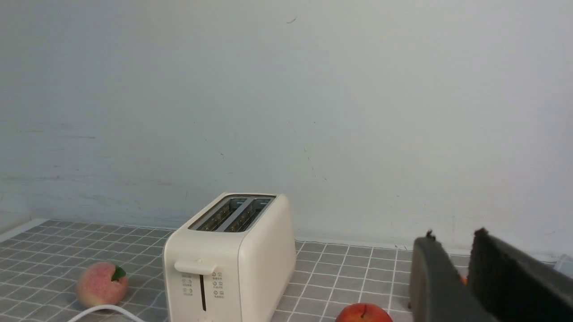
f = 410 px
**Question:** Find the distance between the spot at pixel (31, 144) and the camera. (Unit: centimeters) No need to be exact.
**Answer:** 105 centimeters or so.

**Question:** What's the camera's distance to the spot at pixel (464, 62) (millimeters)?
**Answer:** 696 millimeters or so.

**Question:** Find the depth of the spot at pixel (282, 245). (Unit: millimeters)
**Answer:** It's about 649 millimeters away.

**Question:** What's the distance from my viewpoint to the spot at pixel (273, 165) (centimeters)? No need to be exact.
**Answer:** It's about 86 centimeters away.

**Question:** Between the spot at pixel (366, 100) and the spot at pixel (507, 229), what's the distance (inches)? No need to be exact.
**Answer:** The distance is about 14 inches.

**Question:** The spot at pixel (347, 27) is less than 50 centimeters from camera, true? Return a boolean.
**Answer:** False

